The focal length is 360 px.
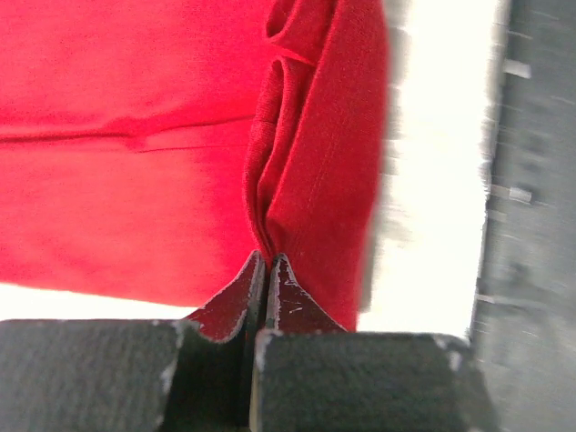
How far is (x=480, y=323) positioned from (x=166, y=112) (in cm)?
20.0

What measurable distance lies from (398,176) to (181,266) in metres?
0.139

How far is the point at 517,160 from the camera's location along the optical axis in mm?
156

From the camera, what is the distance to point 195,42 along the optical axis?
19.3 cm

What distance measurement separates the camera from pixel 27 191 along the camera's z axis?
9.88 inches

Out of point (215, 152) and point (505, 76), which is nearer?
point (505, 76)

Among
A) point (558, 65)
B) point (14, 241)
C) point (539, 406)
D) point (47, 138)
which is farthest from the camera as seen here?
point (14, 241)

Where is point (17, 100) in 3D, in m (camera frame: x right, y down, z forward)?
(-0.181, -0.077, 0.236)

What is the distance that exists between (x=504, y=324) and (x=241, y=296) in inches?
5.55

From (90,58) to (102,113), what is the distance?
0.035 meters

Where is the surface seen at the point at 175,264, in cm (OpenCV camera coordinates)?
(-7.1, 3.0, 22.3)

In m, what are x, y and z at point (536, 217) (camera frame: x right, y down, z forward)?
(0.110, 0.001, 0.157)

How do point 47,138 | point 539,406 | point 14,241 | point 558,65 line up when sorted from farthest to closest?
point 14,241 > point 47,138 > point 539,406 > point 558,65

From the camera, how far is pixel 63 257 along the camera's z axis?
252 millimetres

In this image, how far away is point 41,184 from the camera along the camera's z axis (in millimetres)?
247

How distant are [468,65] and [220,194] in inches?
5.47

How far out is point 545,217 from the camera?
0.156 metres

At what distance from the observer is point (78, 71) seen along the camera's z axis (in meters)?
0.221

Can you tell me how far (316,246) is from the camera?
0.511 feet

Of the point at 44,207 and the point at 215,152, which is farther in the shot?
the point at 44,207

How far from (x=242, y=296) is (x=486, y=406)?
7.1 centimetres

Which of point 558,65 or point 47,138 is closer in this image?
point 558,65

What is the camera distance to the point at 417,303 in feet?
0.595
